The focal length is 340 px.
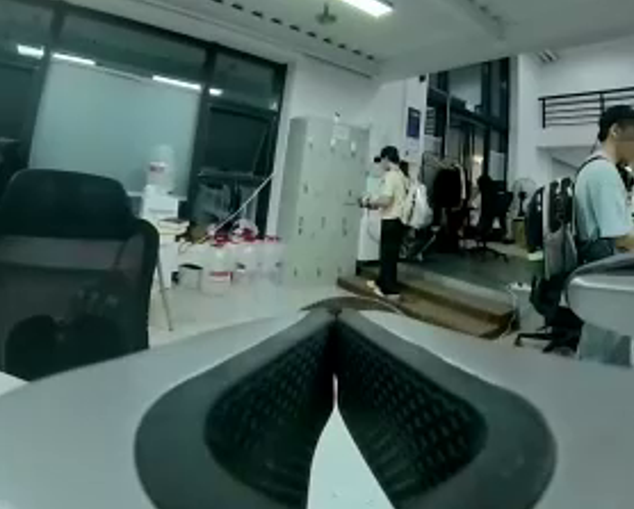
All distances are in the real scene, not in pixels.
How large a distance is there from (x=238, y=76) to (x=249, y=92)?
0.759ft

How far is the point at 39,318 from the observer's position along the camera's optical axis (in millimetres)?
769

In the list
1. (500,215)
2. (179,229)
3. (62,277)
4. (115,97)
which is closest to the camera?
(62,277)

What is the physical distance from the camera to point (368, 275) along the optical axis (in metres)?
3.945

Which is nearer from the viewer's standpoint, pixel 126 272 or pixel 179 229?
pixel 126 272

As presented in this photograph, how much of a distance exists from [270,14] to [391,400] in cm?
388.0

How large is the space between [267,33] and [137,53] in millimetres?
1413

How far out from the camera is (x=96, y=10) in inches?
99.48

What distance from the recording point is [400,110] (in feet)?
14.522

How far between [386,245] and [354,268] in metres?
0.789

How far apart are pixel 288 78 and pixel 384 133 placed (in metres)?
1.522

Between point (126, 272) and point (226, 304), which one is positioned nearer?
point (126, 272)

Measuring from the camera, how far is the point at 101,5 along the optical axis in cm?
245.1

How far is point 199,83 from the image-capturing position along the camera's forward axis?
10.840 ft

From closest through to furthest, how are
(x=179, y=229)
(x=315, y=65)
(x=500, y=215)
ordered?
(x=179, y=229), (x=315, y=65), (x=500, y=215)

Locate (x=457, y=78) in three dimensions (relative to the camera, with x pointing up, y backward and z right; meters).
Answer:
(2.655, -4.667, 2.249)

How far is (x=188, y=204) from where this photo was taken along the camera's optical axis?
3.553 metres

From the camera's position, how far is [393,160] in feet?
10.644

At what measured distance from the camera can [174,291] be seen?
3.067 m

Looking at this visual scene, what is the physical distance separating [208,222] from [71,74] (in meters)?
2.079

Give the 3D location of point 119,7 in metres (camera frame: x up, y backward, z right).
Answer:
(2.242, -2.510, -2.001)

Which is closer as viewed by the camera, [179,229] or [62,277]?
[62,277]

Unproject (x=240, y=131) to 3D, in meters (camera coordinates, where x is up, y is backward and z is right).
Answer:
(1.358, -3.690, -0.886)
